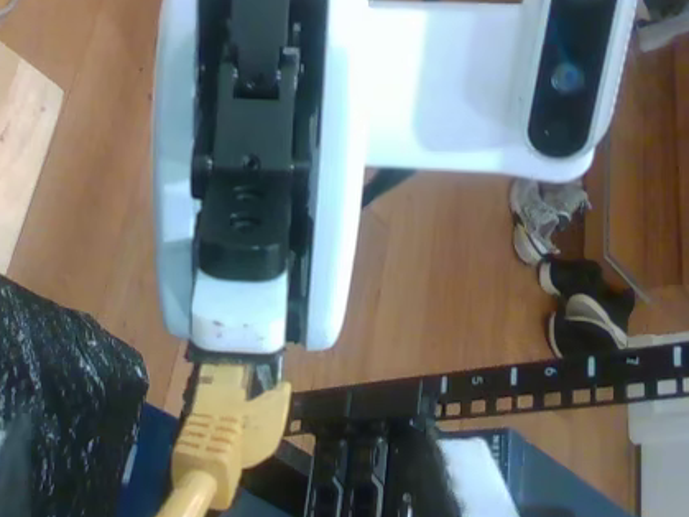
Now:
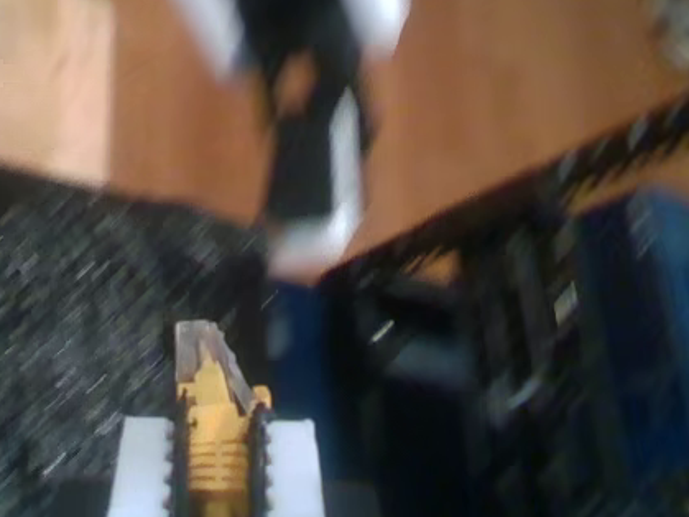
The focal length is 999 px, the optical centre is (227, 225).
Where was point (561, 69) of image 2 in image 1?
[423, 233]
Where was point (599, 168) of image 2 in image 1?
[467, 398]
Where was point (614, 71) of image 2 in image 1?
[467, 247]
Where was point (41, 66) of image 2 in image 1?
out of view
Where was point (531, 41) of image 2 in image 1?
[404, 200]
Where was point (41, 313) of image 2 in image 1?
out of view
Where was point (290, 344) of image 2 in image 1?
[141, 472]
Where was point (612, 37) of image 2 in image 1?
[474, 216]
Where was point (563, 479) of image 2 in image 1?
out of view
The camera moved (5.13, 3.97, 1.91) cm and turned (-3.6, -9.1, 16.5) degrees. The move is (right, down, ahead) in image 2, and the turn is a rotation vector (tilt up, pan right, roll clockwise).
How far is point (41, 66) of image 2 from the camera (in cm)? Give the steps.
Match in image 1: out of view, so can't triangulate
Estimated depth ~ 68.8 cm
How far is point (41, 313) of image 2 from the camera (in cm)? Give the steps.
Match in image 1: out of view, so can't triangulate
Estimated depth ~ 53.0 cm
